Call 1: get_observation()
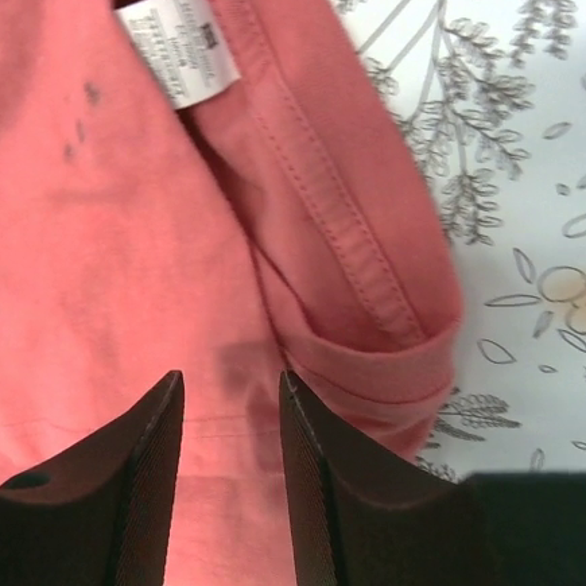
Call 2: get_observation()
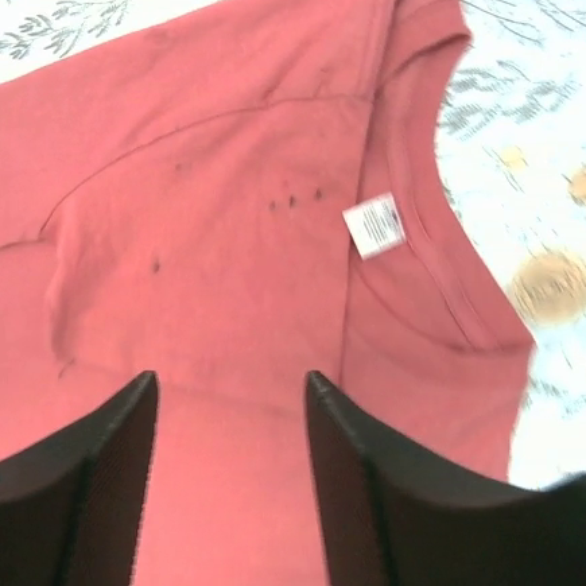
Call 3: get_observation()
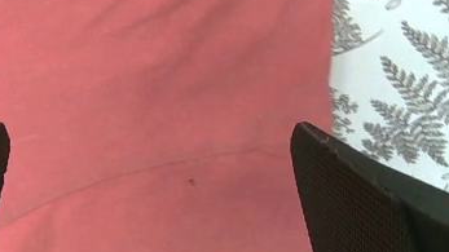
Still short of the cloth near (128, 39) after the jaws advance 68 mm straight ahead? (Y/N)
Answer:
Y
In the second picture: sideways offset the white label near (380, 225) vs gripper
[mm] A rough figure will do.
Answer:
Right 81 mm
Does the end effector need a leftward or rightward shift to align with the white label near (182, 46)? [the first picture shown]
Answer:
Left
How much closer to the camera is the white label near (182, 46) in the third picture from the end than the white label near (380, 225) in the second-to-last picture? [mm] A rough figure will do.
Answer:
167 mm
